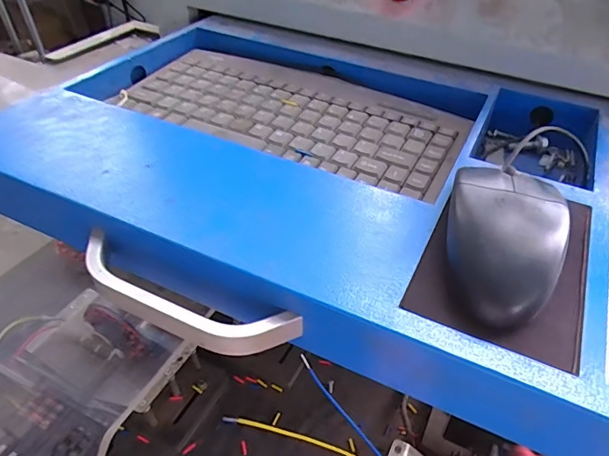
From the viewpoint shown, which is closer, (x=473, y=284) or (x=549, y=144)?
(x=473, y=284)

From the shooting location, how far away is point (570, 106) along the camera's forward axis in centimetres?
36.7

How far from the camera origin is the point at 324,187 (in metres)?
0.32

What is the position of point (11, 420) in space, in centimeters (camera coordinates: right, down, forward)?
(-31.7, 21.0, 51.8)

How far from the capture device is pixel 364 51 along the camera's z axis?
17.03 inches

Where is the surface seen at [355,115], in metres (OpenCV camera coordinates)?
(0.043, -0.095, 0.379)

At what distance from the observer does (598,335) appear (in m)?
0.20

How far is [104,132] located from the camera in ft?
1.05

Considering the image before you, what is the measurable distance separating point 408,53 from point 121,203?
0.29m

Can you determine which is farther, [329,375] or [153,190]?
[329,375]

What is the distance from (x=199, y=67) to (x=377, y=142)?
20.0 cm

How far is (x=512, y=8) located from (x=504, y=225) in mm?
267

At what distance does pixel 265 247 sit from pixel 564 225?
16.9 cm

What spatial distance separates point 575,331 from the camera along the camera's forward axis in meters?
0.20

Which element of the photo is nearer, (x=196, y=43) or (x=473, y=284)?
(x=473, y=284)

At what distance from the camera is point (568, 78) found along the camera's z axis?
364 millimetres

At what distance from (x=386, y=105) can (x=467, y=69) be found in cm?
8.4

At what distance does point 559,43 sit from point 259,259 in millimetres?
311

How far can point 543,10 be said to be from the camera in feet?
1.20

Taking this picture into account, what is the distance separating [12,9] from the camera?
136.3 cm

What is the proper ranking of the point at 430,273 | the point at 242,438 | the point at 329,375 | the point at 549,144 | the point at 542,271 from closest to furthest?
the point at 542,271 → the point at 430,273 → the point at 549,144 → the point at 242,438 → the point at 329,375

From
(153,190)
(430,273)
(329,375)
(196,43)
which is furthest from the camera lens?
(329,375)

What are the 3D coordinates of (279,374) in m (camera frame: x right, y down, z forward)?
(-0.030, 0.186, 0.577)
